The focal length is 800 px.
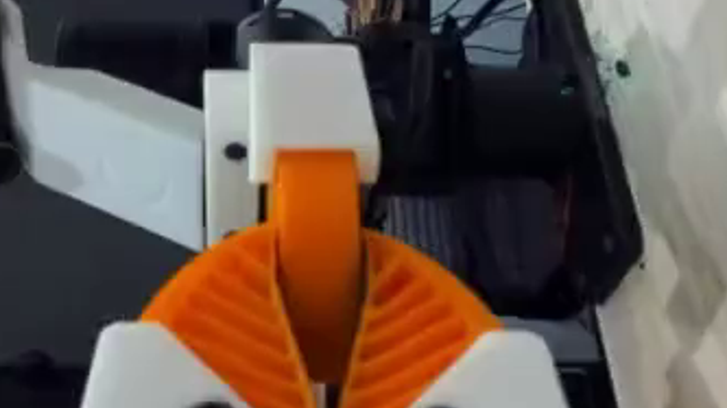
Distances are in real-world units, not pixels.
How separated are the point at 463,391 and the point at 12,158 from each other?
26.3cm

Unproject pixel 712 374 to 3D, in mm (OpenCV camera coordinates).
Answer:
(138, 68, 326)

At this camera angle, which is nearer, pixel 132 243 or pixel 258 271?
pixel 258 271

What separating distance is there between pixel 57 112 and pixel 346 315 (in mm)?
196

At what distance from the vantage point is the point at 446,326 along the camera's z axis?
0.521 feet

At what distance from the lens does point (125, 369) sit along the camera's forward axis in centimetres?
13.8

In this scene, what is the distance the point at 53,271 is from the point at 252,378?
224.1cm

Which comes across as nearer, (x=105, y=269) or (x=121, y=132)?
(x=121, y=132)

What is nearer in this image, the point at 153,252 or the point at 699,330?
the point at 699,330

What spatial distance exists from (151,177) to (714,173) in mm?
223

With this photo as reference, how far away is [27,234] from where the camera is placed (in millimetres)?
2256

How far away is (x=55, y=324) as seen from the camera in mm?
2136

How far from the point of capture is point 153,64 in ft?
1.213

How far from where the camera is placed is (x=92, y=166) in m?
0.324

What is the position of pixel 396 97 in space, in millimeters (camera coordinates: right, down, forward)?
(16, -54, 407)

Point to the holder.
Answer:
(311,99)

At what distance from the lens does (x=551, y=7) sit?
484 millimetres

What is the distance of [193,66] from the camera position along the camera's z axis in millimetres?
374
